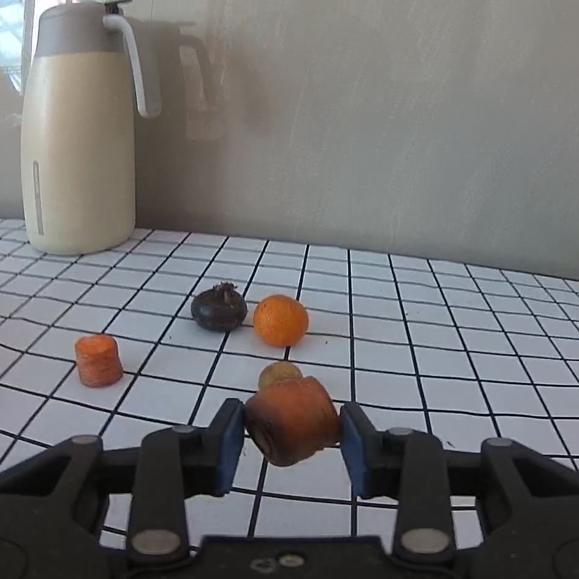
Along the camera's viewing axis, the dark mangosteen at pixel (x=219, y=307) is 0.342 m out.
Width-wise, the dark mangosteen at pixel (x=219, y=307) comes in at 0.040 m.
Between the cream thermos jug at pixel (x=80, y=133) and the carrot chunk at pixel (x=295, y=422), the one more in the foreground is the carrot chunk.
